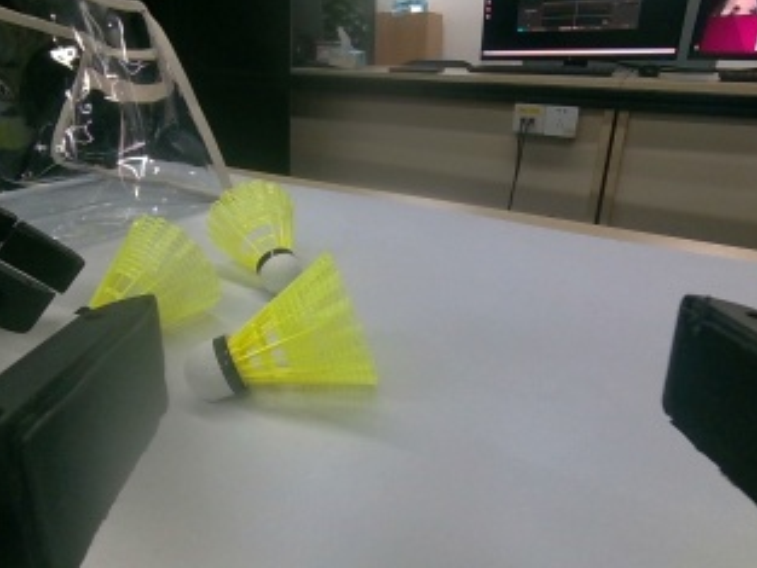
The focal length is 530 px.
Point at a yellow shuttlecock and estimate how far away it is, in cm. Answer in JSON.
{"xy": [298, 346], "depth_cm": 23.2}
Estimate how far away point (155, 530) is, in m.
0.176
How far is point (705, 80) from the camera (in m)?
1.229
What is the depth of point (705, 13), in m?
1.390
